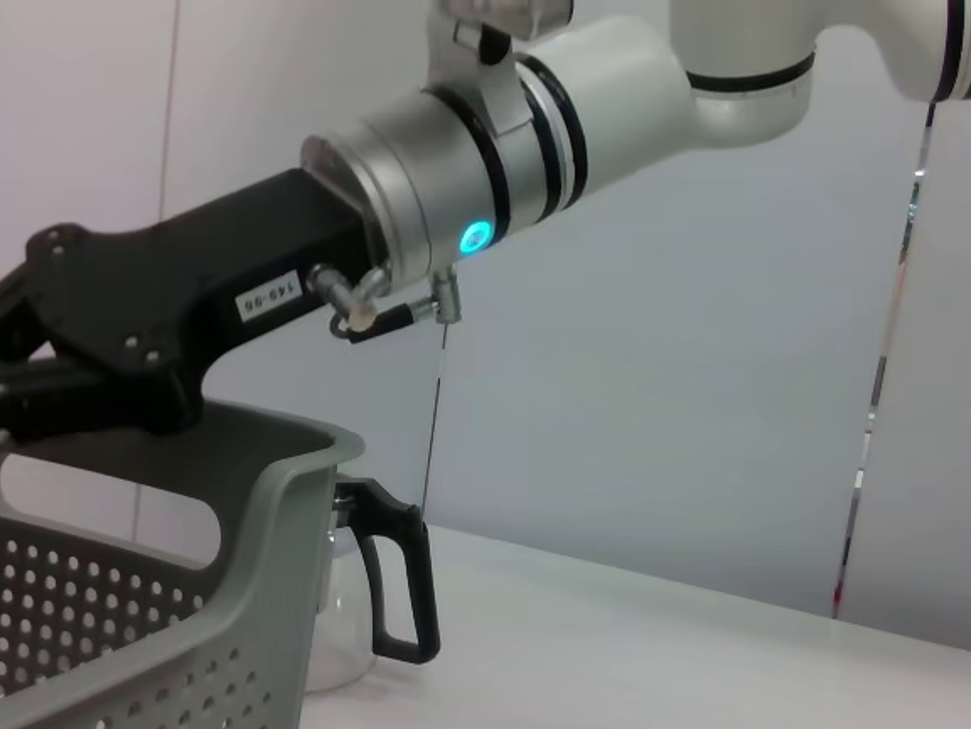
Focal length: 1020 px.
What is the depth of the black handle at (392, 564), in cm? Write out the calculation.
Physical size ≈ 11.5 cm
Edges: (368, 479), (421, 664)
Size in the image = sqrt((421 - 368)^2 + (664 - 479)^2) = 192 px
Distance = focal length * physical size / size in the image = 1020 * 11.5 / 192 = 61.1 cm
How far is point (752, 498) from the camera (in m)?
0.924
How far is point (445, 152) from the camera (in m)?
0.377
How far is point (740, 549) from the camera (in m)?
0.932
